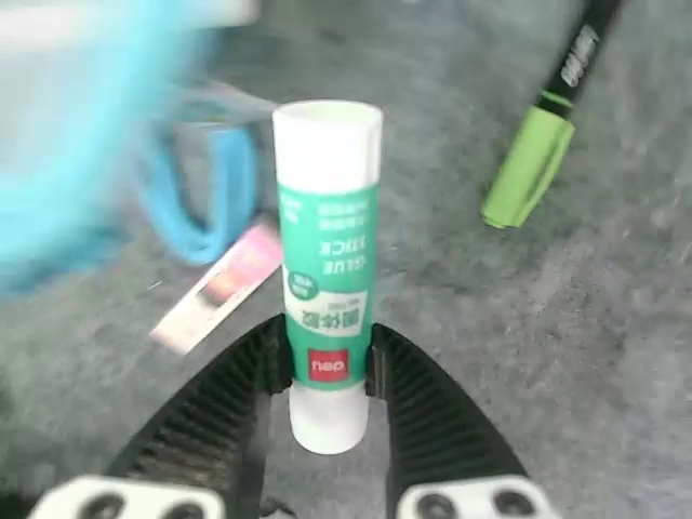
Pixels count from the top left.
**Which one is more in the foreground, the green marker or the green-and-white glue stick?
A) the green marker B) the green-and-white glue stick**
B

